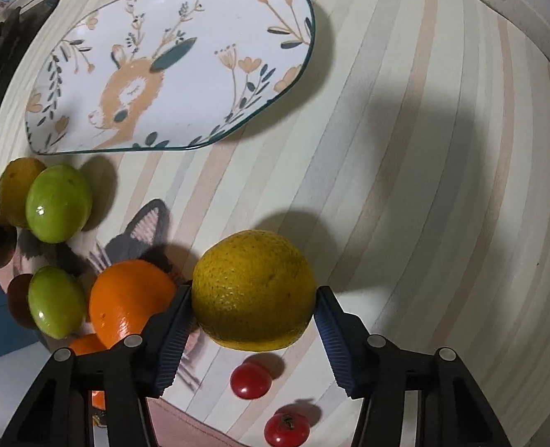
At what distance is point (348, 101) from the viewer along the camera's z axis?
138 mm

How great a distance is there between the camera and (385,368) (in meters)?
0.062

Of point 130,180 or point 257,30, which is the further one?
point 130,180

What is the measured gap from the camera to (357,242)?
140mm

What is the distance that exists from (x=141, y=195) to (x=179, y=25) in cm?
13.8

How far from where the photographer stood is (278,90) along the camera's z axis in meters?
0.116

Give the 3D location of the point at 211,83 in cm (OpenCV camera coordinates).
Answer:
(-3.9, -8.8, 14.1)

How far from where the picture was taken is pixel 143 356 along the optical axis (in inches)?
2.53

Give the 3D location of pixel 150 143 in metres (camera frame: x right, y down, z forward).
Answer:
(-0.070, -0.046, 0.127)

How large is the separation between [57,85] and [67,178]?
14.1 cm

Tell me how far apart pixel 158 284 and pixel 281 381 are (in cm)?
10.1

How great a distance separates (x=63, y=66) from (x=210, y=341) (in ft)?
0.978

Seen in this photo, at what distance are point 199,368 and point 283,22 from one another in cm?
23.8

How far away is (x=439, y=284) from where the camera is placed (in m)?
0.133

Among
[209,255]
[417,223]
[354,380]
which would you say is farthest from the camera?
[417,223]

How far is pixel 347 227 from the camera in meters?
0.140

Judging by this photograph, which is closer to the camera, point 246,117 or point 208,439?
point 246,117

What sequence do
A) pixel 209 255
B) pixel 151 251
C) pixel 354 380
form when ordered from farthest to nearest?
1. pixel 151 251
2. pixel 209 255
3. pixel 354 380

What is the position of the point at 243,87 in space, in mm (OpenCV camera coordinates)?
(-17, -81, 136)

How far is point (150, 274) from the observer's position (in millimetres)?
126

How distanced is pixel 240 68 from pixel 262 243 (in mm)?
112

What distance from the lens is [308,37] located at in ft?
0.368
